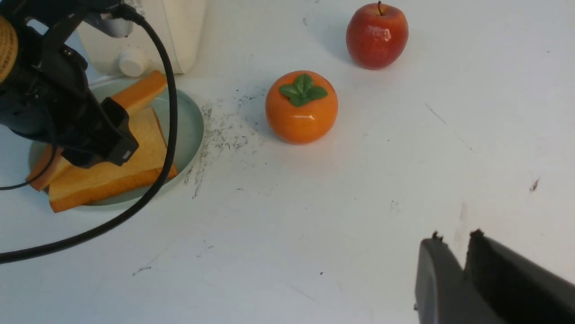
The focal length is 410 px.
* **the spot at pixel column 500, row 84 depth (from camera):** 55.7 cm.
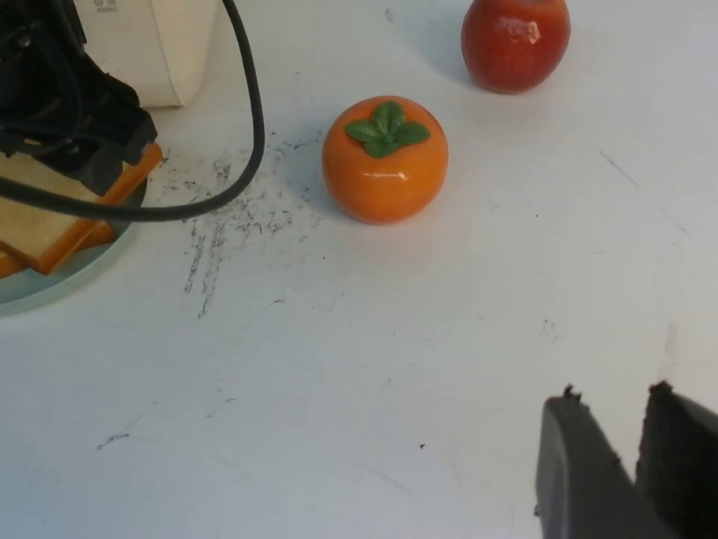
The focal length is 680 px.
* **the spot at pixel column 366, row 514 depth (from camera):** 34.4 cm.
